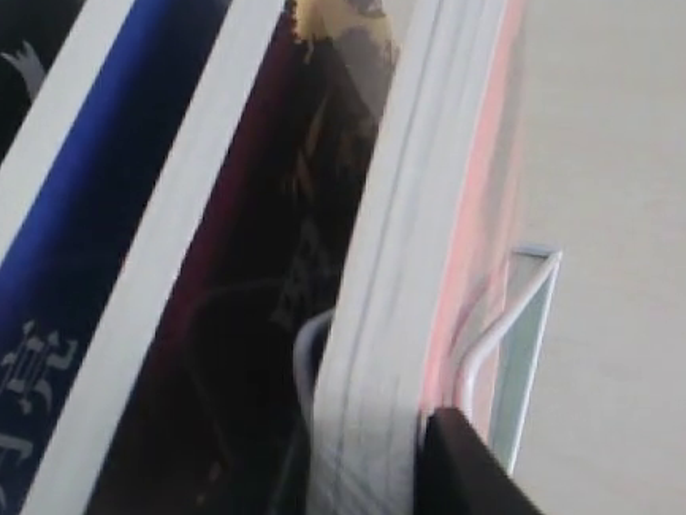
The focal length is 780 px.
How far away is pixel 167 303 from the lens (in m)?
0.11

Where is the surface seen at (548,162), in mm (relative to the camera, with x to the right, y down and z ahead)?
(94, -43, 354)

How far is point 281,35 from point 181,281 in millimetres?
45

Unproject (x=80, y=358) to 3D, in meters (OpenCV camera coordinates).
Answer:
(-0.055, 0.021, 0.165)

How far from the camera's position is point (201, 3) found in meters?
0.18

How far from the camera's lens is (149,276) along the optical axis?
0.376 feet

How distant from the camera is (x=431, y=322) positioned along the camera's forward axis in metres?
0.10

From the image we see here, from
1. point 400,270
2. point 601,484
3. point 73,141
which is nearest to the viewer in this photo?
point 400,270

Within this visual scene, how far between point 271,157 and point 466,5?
41mm

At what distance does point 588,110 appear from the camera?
14.12 inches

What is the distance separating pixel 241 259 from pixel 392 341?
0.04m

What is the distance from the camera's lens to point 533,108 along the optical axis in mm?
367

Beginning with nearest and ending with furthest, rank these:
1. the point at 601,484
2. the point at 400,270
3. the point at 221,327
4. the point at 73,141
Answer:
the point at 400,270, the point at 221,327, the point at 73,141, the point at 601,484

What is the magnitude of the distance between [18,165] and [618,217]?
0.851 ft

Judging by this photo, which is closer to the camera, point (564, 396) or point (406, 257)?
point (406, 257)

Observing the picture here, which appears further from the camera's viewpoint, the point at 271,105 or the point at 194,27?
the point at 194,27

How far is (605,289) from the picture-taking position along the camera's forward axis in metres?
0.33

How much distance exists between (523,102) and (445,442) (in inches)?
11.69

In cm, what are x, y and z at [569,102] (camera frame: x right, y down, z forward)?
(10.6, -7.2, 36.2)

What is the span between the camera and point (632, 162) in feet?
1.13

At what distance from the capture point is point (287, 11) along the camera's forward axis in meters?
0.13

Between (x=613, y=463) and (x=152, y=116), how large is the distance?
0.737 feet

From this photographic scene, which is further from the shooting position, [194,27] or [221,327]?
[194,27]
